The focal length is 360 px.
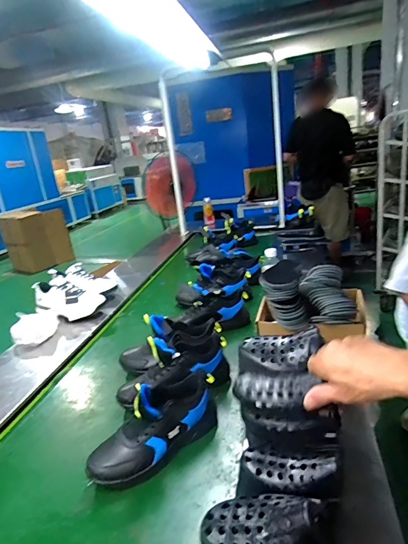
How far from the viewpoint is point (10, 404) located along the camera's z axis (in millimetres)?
885

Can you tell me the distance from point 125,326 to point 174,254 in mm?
839

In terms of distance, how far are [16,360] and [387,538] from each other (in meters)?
1.032

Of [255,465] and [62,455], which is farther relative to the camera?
[62,455]

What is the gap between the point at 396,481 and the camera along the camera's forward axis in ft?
5.033

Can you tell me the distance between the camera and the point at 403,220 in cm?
256.4

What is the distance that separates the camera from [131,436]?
2.263 feet

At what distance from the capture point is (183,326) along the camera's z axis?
3.288 ft

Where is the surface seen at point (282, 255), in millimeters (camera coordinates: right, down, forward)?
(454, -96, 2074)

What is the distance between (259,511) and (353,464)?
26.0 centimetres

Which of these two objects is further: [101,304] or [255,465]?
[101,304]

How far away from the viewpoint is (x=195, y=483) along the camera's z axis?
0.648 metres

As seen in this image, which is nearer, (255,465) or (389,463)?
(255,465)

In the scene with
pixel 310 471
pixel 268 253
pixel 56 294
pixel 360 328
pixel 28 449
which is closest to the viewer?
pixel 310 471

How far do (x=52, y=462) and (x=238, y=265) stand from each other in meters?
0.994

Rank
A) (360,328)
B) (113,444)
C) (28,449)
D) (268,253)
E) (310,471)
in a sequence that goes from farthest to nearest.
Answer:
(268,253) > (360,328) > (28,449) > (113,444) > (310,471)

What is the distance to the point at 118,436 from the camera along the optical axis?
2.267 feet

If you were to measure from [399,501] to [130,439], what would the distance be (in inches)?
55.84

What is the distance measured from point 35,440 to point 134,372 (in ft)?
0.936

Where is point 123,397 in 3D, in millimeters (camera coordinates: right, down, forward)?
(-196, 307, 874)

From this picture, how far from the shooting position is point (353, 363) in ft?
1.448

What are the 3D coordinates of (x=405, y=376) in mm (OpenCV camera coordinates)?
(220, 114, 390)

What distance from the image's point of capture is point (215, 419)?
78.3 centimetres
